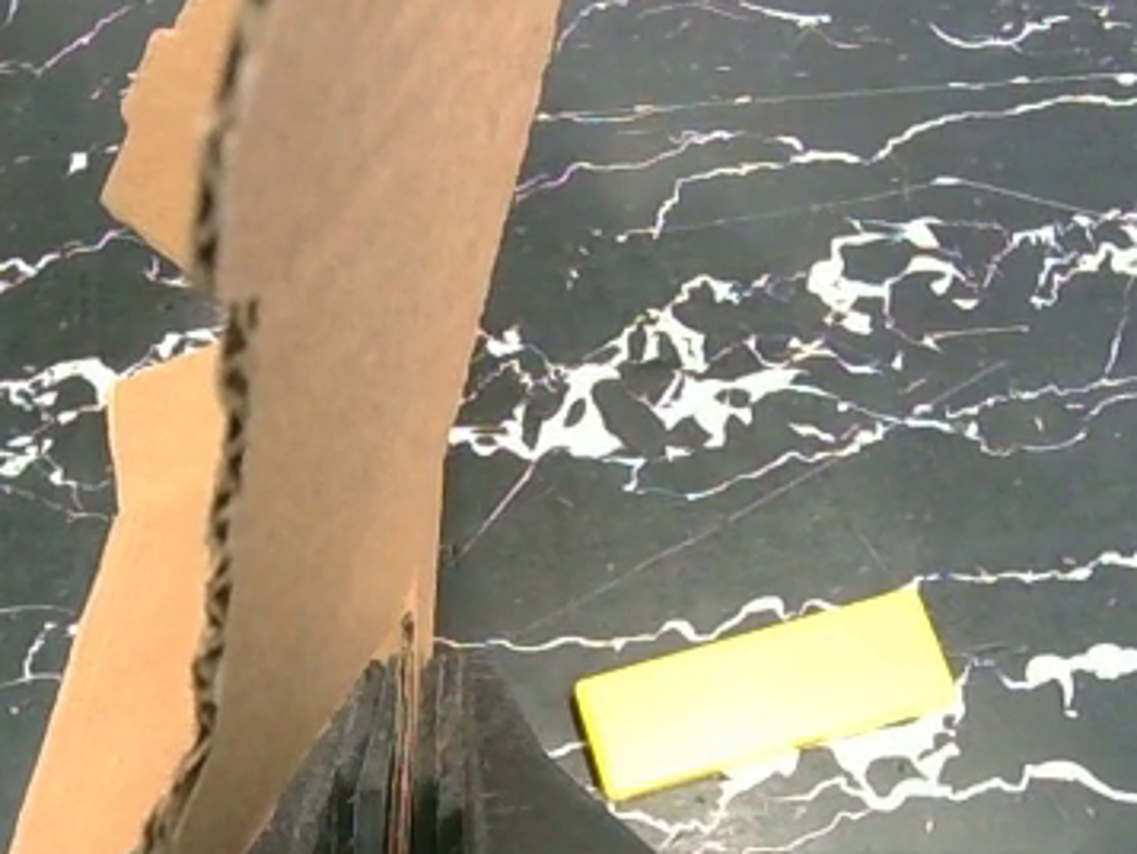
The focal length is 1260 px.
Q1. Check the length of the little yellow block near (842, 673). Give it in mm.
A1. About 87 mm.

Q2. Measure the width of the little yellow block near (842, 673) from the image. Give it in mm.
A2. About 29 mm.

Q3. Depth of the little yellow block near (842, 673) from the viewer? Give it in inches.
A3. About 11.8 in.

